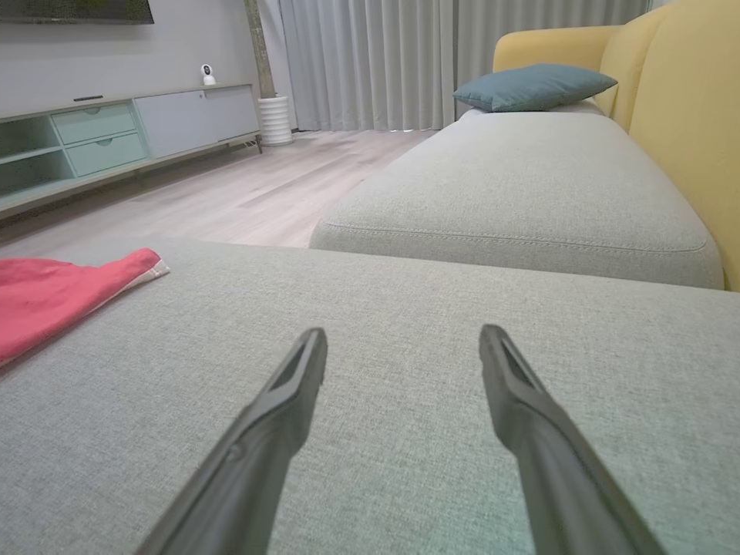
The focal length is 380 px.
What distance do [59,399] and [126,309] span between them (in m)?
0.097

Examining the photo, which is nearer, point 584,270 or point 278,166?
point 584,270

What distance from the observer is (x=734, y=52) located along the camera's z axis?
50.8 centimetres

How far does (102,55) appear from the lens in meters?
2.315

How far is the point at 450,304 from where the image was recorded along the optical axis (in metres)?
0.257

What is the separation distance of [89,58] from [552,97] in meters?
2.447

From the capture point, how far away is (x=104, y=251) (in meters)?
0.457

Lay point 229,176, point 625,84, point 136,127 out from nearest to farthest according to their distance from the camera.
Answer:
point 625,84 < point 136,127 < point 229,176

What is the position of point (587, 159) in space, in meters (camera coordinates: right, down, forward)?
(0.385, -0.210, 0.660)

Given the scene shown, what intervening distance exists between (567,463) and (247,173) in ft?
8.799

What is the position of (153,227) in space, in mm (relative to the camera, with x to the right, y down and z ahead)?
(-934, -216, 1729)

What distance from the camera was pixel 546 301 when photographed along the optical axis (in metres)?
0.253

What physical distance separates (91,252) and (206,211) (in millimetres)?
1480

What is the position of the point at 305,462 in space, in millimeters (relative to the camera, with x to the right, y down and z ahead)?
(-27, 77, 154)

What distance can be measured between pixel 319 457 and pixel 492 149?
721mm

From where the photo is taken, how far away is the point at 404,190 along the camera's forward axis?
592 millimetres

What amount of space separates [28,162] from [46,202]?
27.6 centimetres

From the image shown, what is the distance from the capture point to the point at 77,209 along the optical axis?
6.958 feet

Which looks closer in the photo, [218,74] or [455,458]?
[455,458]

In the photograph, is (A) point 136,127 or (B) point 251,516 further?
(A) point 136,127

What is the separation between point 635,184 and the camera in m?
0.539

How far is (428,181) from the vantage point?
604 millimetres

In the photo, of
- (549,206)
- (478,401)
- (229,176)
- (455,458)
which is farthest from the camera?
(229,176)
